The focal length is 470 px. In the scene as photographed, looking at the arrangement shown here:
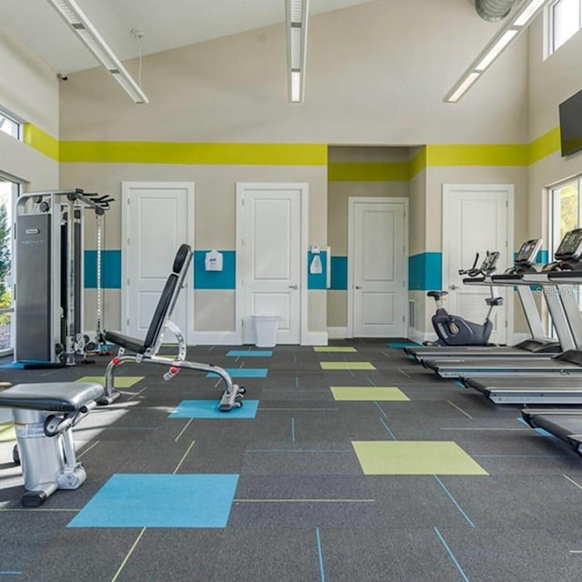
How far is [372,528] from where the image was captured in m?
1.83

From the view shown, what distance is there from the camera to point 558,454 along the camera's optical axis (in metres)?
2.62

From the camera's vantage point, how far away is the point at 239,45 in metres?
7.33

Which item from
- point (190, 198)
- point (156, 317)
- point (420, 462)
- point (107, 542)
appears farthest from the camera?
point (190, 198)

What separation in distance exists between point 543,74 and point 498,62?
734 millimetres

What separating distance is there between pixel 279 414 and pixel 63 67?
6431 mm

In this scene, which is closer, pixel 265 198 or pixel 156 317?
pixel 156 317

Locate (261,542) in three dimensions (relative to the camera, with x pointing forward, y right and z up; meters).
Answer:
(1.74, -0.11, -0.93)

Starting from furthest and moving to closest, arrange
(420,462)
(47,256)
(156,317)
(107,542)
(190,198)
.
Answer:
(190,198)
(47,256)
(156,317)
(420,462)
(107,542)

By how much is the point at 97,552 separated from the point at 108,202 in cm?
590

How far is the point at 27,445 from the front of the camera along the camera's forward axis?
2.05 m

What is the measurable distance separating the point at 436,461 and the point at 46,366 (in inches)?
178

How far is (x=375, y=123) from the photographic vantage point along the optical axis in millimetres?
7281

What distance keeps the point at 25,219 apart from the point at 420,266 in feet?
18.4

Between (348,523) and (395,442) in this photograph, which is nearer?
(348,523)

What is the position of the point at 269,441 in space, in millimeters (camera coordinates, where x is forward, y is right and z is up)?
(2838, -128, -904)

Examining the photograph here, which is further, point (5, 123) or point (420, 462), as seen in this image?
point (5, 123)

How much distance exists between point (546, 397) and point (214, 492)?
2.55 meters

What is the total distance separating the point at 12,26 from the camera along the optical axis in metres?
5.79

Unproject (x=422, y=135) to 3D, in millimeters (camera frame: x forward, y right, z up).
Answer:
(7328, 2039, 2406)

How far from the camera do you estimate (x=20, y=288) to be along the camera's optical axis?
5.38 metres

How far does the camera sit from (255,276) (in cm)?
736

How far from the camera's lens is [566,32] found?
21.5ft
